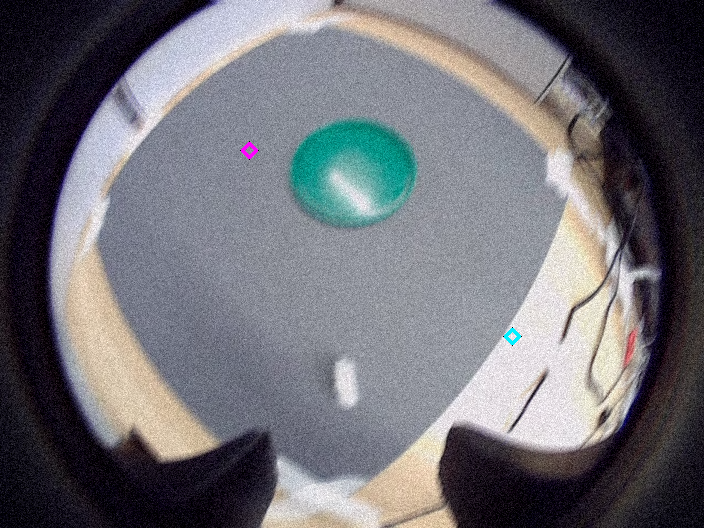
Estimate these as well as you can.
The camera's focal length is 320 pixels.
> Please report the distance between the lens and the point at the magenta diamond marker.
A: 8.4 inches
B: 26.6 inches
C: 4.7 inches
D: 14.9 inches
A
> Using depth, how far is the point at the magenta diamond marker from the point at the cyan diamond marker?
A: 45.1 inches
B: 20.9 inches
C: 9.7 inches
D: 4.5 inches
C
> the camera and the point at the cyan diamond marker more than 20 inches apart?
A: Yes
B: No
B
